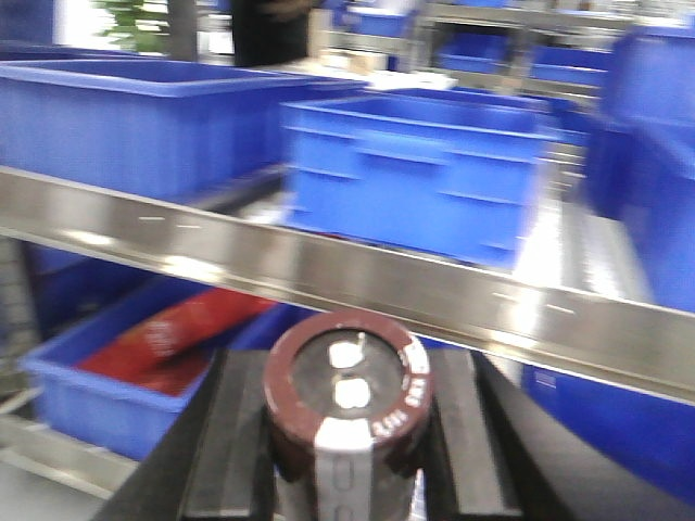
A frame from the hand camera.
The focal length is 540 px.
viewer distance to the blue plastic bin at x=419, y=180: 640mm
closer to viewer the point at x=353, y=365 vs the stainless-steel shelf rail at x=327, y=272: The point at x=353, y=365
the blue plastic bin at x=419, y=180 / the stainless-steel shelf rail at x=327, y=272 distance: 155mm
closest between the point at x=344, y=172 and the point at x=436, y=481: The point at x=436, y=481
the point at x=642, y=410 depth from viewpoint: 1053mm
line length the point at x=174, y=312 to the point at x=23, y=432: 372mm
